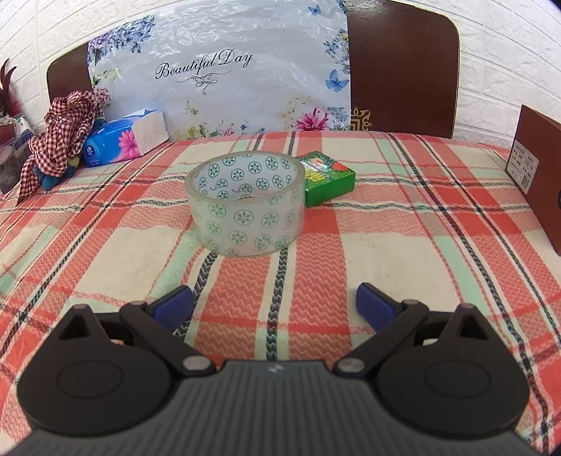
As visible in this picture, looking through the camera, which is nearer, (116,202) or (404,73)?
(116,202)

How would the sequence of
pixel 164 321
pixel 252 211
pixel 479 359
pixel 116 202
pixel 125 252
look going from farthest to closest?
pixel 116 202 > pixel 125 252 > pixel 252 211 > pixel 164 321 > pixel 479 359

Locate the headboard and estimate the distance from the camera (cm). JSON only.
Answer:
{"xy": [400, 63], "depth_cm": 32.6}

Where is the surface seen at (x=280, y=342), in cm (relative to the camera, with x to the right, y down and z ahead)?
(0.4, 5.9, 12.4)

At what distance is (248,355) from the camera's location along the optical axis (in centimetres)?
11.8

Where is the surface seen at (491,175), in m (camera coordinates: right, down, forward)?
(0.288, -0.068, 0.252)

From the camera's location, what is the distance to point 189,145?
0.378 meters

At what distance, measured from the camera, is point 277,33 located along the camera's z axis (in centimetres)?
32.2

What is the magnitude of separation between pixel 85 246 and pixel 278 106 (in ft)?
1.119

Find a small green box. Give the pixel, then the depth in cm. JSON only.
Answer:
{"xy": [328, 175], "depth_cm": 22.8}

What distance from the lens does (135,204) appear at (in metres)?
0.242

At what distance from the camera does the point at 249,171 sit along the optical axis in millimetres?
225

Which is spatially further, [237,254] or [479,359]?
[237,254]

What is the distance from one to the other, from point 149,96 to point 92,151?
138mm

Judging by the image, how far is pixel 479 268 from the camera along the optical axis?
0.148 metres

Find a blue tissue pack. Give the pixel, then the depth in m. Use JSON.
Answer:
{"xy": [124, 140], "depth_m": 0.341}

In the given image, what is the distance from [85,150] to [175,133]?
168 millimetres

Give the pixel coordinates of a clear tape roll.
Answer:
(247, 207)

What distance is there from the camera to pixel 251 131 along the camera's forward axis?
42.0cm

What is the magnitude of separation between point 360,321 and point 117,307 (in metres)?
0.148

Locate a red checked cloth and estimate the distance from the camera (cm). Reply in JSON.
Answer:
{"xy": [60, 130], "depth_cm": 29.2}

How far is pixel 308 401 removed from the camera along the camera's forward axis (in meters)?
0.047

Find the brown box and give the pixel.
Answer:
(536, 168)
